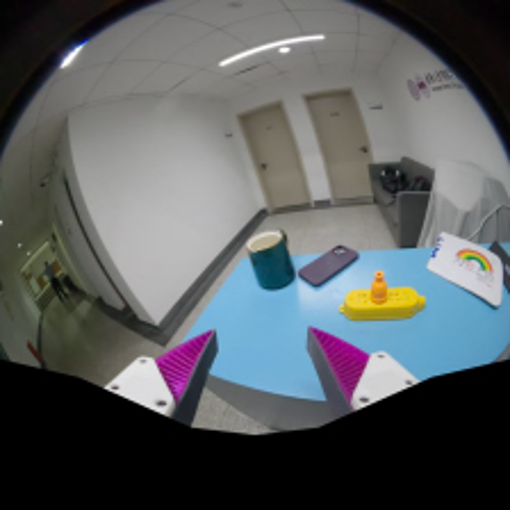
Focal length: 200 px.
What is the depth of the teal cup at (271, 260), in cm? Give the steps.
Physical span ≈ 9.1 cm
Edges: (253, 265), (290, 255)
Span in pixels = sqrt((290 - 253)^2 + (265 - 255)^2) = 38 px
Depth = focal length * physical span / span in pixels = 200 * 9.1 / 38 = 47.9 cm
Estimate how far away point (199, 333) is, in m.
0.42
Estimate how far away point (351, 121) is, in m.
2.54
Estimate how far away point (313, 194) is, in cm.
349.2
